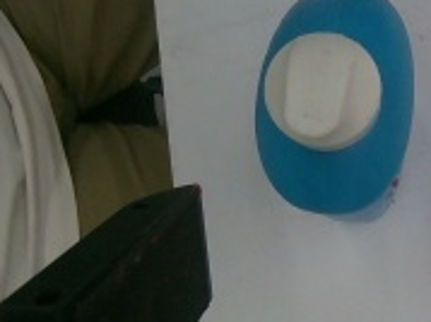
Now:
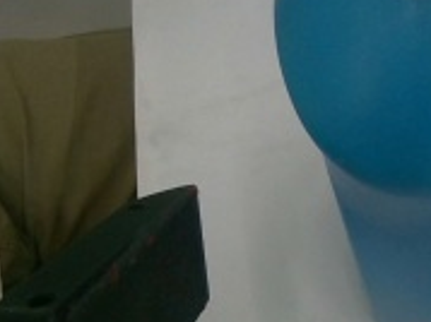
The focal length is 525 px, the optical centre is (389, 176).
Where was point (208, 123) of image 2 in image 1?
[215, 43]
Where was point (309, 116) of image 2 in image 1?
[272, 175]
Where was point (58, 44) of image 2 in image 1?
out of view
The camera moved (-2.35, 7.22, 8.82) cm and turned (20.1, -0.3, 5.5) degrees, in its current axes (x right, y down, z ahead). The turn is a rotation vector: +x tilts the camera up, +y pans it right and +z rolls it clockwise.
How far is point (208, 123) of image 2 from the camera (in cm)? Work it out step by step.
Same point in image 1: (215, 43)
Lens distortion: small
With the camera's turn undone = (215, 43) rotated by (-20.1, 0.3, -5.5) degrees = (219, 247)
Disparity in y = 247 − 123 = 124 px
Pixels from centre = 247 − 176 = 71 px
Depth = (focal length × move down − pixels from centre × move ahead) / disparity = (525 × 7.22 − 71 × 8.82) / 124 = (3790.5 − 626.22) / 124 = 3164.28 / 124 = 25.5 cm
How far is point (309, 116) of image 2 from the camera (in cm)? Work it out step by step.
Same point in image 1: (272, 175)
Lens distortion: small
With the camera's turn undone = (272, 175) rotated by (-20.1, 0.3, -5.5) degrees = (277, 379)
Disparity in y = 379 − 116 = 263 px
Pixels from centre = 379 − 176 = 203 px
Depth = (focal length × move down − pixels from centre × move ahead) / disparity = (525 × 7.22 − 203 × 8.82) / 263 = (3790.5 − 1790.46) / 263 = 2000.04 / 263 = 7.6 cm
